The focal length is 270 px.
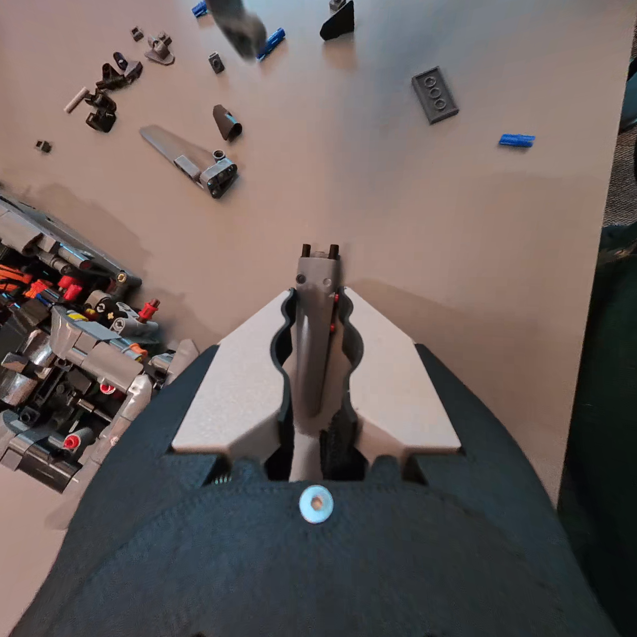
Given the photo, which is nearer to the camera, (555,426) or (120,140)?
(555,426)

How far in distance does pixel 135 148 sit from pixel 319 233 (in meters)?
0.154

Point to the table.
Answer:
(413, 213)

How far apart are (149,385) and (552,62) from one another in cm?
27.2

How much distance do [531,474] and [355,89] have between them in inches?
8.29

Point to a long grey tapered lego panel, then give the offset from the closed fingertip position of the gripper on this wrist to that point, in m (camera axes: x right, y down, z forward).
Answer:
(314, 330), offset (-0.002, 0.022, -0.004)

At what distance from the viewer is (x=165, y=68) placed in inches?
7.72

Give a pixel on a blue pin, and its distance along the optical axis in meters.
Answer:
(516, 140), 0.142 meters

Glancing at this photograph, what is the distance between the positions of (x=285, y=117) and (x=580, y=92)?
16.5 centimetres

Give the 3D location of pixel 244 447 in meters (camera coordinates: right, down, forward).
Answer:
(-0.018, 0.031, 0.065)

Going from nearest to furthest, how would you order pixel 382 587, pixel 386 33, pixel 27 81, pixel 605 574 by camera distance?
pixel 382 587, pixel 605 574, pixel 386 33, pixel 27 81

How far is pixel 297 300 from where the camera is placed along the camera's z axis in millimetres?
149

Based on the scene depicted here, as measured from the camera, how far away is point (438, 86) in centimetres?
15.6

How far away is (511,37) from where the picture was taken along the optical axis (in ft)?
0.505

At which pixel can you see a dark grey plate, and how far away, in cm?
(435, 94), 15.7 cm

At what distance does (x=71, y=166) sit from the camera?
0.657ft

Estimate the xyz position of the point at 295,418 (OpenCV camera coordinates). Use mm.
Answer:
(-13, 57, 150)

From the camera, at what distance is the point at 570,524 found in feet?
0.408

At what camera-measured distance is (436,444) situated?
0.063 m

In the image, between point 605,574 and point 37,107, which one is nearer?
point 605,574

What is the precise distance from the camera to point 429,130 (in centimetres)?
15.6
